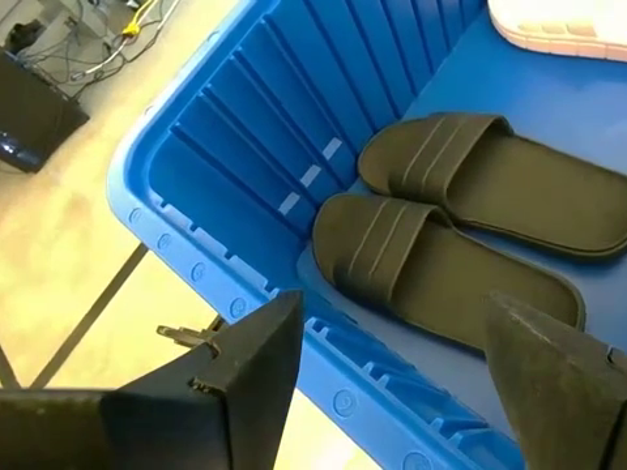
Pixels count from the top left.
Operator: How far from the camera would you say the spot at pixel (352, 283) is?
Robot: 34.2 centimeters
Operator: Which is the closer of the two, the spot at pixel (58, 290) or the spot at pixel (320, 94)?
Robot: the spot at pixel (320, 94)
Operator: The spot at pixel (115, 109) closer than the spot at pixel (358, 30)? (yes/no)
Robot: no
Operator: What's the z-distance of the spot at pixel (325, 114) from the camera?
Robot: 36.0 centimeters
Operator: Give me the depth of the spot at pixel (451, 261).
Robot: 32.3 centimeters
